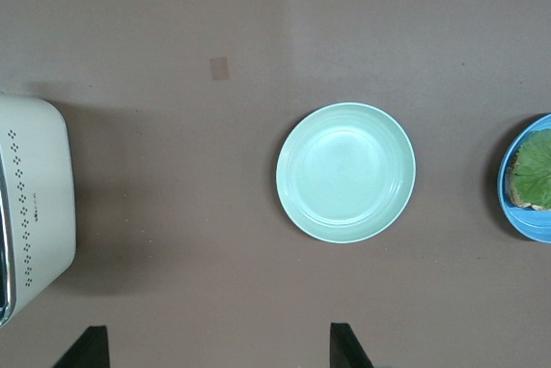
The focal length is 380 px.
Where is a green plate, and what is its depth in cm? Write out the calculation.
Pixel: (345, 165)
Opposite edges: (345, 103), (345, 242)
Size in the image = 242 − 103 = 139 px
Physical size ≈ 19.9 cm
Depth = focal length × physical size ÷ size in the image = 380 × 19.9 ÷ 139 = 54.4 cm
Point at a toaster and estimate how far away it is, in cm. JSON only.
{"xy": [3, 173], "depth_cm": 35.5}
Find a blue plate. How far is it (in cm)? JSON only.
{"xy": [533, 223], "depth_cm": 56.3}
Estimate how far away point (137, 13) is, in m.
0.494
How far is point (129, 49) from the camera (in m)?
0.501
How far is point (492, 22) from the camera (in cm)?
51.9
